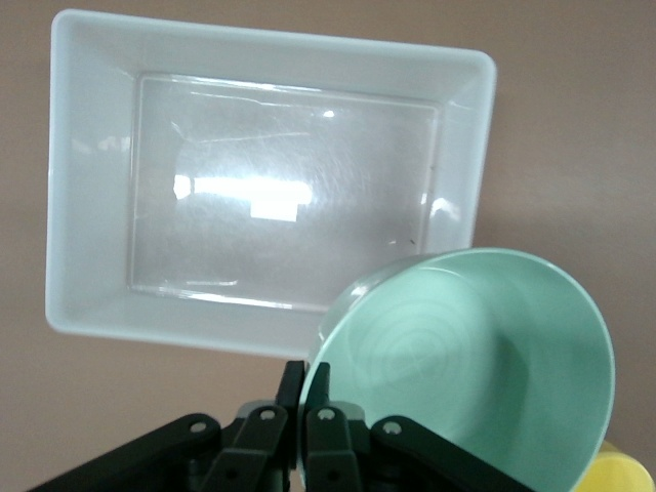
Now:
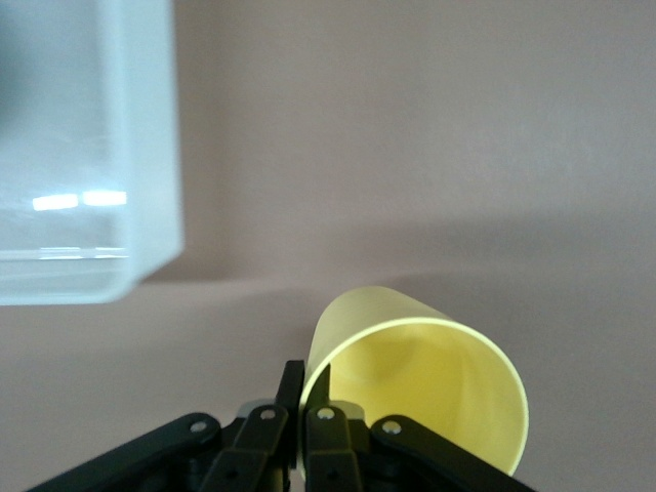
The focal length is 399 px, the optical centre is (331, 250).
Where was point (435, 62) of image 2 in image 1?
[608, 217]
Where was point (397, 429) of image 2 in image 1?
on the gripper
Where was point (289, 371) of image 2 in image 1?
on the gripper
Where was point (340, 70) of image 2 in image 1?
[544, 216]
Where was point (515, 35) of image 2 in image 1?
out of view
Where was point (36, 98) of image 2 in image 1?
[344, 211]
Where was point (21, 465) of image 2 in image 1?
hidden
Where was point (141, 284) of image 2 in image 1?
hidden
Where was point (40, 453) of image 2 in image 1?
hidden
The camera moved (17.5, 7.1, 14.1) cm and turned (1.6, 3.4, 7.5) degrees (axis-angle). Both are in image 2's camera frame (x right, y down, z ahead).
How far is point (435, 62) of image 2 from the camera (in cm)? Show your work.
Same point in image 1: (608, 217)
Lens distortion: small
With the camera's turn undone = (608, 217) rotated by (-1.6, -3.4, -7.5) degrees = (568, 196)
Shift in y = 196 - 62 = 134 px
Pixels from centre = 196 - 250 = -54 px
Depth = (focal length × move down - pixels from centre × move ahead) / shift = (399 × 7.1 - (-54) × 14.1) / 134 = (2832.9 - (-761.4)) / 134 = 3594.3 / 134 = 26.8 cm
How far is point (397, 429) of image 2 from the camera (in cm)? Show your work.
Same point in image 1: it moves with the camera, so can't triangulate
Depth ≈ 10.8 cm
